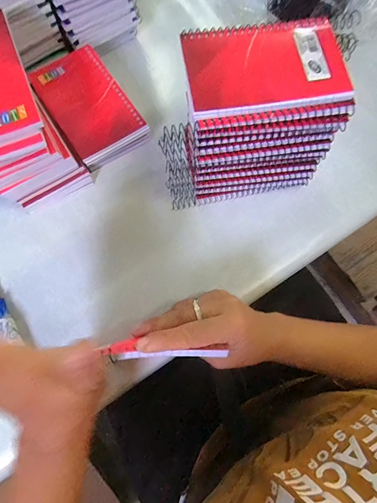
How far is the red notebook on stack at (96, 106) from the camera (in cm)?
33.8
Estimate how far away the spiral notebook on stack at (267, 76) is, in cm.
25.0
